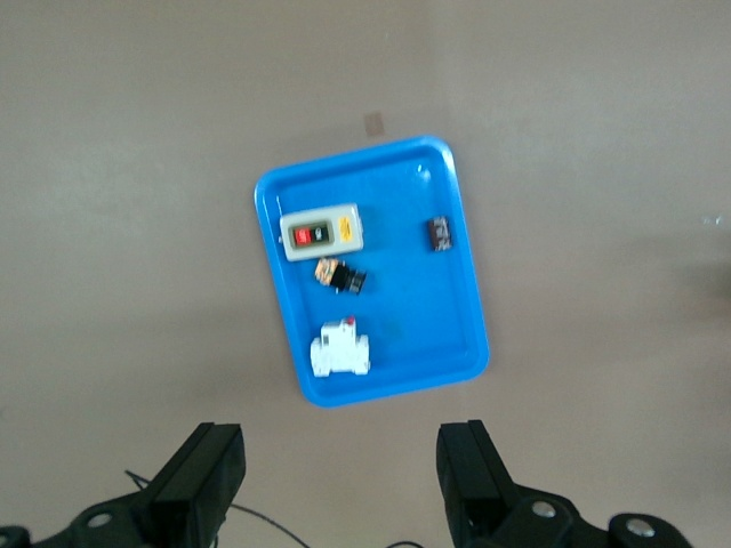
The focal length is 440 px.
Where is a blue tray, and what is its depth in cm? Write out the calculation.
Position in the image: (417, 308)
Edges: (348, 154), (401, 393)
Apparent size = √((401 - 348)² + (393 - 154)²) = 245 px
True size ≈ 33.1 cm
Depth = focal length × true size / apparent size = 440 × 33.1 / 245 = 59.4 cm
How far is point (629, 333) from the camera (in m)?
0.623
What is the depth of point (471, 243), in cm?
60.9
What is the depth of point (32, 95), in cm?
59.1
